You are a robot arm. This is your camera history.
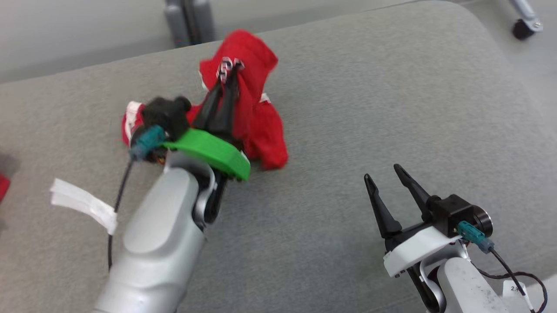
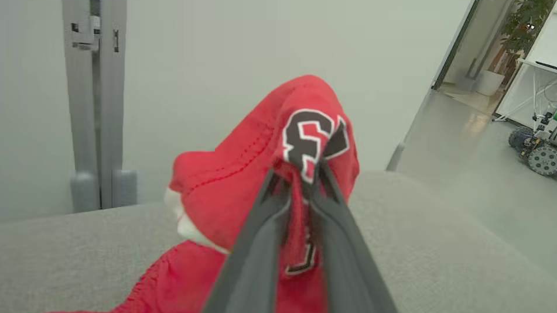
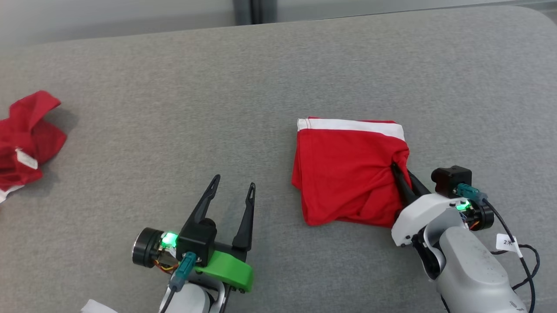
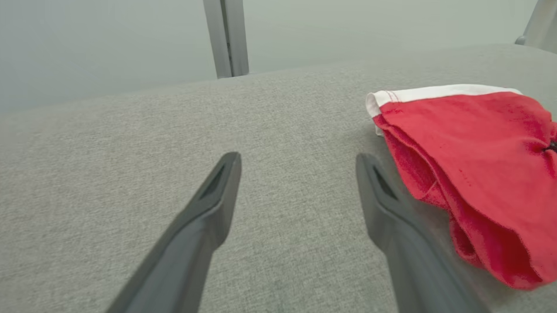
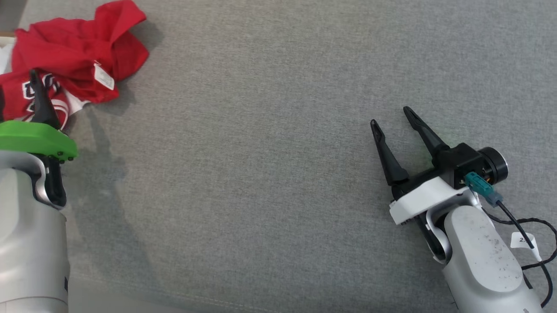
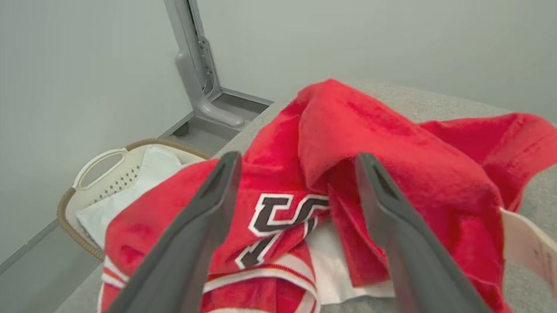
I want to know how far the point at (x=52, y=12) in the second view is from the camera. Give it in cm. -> 38.8
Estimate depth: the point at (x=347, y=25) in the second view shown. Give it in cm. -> 64.4
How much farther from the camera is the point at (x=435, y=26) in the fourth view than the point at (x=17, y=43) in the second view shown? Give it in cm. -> 37.1
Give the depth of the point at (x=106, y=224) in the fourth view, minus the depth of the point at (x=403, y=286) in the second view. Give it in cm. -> -13.2
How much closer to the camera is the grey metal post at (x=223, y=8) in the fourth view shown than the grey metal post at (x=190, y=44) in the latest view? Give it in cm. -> 15.9
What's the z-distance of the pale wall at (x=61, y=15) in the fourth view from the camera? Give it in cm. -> 49.7
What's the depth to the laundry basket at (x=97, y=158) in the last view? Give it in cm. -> 59.2
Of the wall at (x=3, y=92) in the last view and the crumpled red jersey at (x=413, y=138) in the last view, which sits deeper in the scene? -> wall
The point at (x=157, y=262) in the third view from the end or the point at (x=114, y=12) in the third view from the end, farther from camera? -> point at (x=114, y=12) in the third view from the end
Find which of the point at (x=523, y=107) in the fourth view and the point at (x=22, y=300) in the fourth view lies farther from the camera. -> point at (x=523, y=107) in the fourth view
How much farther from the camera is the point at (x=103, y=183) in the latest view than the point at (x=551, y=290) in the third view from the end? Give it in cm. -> 46.1
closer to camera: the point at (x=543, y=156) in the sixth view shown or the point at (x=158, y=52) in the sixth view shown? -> point at (x=543, y=156) in the sixth view shown
